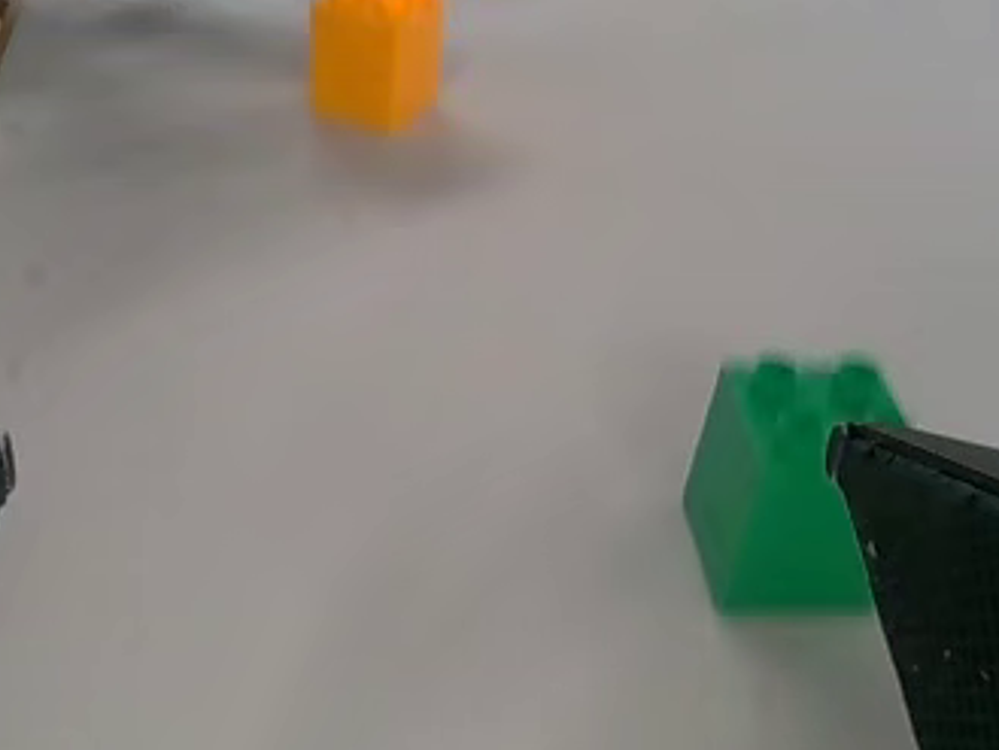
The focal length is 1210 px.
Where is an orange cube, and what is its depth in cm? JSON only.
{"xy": [378, 47], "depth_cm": 34.8}
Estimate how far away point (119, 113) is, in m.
0.369
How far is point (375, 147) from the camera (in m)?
0.358
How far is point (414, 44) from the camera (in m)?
0.354
